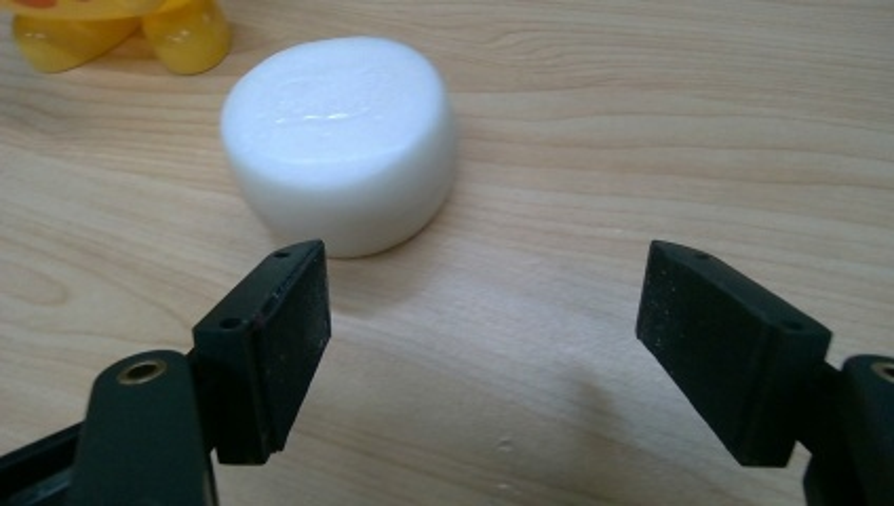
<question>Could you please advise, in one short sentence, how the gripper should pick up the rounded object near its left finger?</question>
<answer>Centre the open fingers around its sides, then close them gently so the smooth surface doesn't slip.</answer>
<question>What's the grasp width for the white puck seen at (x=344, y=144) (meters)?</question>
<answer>0.058</answer>
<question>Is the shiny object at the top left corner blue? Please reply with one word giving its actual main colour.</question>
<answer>Yellow</answer>
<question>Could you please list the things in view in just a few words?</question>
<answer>White rounded object, part of a yellow object, black gripper fingers, wood-grain surface.</answer>
